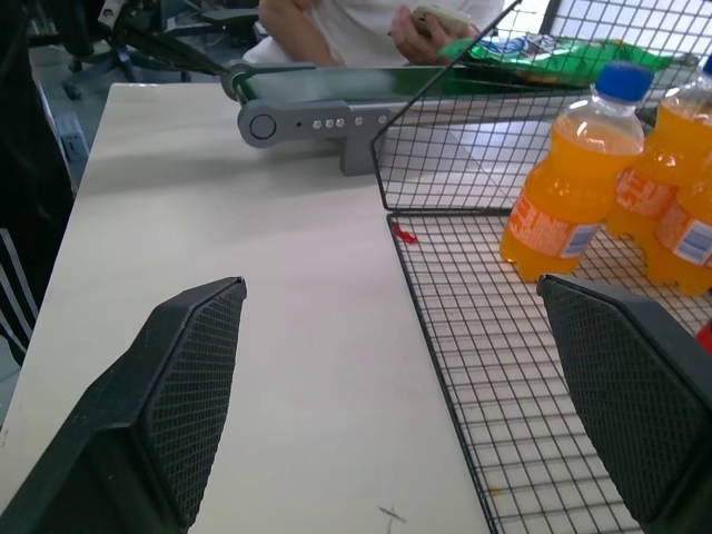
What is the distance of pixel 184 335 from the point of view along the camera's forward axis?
6.9 centimetres

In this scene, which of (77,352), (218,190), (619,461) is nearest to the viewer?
(619,461)

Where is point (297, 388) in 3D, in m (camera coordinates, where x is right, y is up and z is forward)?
(-0.032, -0.070, 0.253)

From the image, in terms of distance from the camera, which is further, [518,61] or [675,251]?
[518,61]

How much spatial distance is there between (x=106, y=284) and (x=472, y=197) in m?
0.32

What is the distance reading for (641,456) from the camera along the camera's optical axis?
0.07 metres

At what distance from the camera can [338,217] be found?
0.38 m

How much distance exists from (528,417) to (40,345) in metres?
0.29

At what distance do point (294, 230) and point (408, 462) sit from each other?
7.93 inches

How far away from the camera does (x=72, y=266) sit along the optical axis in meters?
0.31

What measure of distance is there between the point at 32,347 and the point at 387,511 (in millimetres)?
222

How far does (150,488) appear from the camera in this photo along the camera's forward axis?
0.198ft

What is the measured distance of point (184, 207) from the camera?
36.9cm

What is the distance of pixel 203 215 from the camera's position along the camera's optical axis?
14.31 inches

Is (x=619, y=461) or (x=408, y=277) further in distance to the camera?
(x=408, y=277)

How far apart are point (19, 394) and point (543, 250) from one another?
0.34 metres

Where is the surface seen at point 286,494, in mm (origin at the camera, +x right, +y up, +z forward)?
(-32, -109, 210)

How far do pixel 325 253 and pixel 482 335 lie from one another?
0.431 ft

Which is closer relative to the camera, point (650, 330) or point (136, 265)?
point (650, 330)

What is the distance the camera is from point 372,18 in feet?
2.69

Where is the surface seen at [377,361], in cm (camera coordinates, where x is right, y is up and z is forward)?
(1.5, -5.8, 27.3)

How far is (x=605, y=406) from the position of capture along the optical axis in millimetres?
75

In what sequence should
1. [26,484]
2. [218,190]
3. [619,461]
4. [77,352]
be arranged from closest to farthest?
[26,484], [619,461], [77,352], [218,190]
